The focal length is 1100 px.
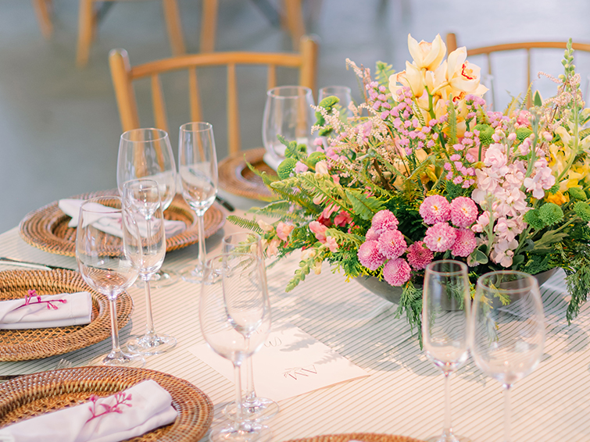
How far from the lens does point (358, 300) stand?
5.53ft

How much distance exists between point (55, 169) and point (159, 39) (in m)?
1.83

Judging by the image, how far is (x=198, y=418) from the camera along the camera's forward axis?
52.3 inches

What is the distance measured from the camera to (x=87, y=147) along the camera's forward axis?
458 centimetres

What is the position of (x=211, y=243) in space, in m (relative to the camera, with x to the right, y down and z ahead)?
(-0.14, 0.04, 1.93)

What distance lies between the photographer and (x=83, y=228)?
1.49 metres

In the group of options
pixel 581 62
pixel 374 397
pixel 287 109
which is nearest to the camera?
pixel 374 397

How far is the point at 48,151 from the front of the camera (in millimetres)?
4591

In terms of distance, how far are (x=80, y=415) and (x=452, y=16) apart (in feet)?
16.6

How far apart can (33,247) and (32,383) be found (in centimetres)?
54

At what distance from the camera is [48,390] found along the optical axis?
1.43 meters

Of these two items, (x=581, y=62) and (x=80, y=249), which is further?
(x=581, y=62)

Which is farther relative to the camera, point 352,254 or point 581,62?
point 581,62

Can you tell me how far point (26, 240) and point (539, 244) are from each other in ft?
2.95

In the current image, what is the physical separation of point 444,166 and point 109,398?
1.73ft

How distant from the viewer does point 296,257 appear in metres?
1.83

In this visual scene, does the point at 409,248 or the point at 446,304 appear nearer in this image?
the point at 446,304

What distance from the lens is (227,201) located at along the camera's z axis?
209 cm

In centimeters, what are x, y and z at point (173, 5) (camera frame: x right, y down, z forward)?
(-60, -107, 556)

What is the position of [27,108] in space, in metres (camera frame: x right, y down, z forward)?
(-1.20, -0.51, 5.11)

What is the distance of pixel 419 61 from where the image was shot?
150cm

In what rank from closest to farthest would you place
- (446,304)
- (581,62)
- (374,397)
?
1. (446,304)
2. (374,397)
3. (581,62)

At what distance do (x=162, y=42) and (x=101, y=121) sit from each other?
1.23m
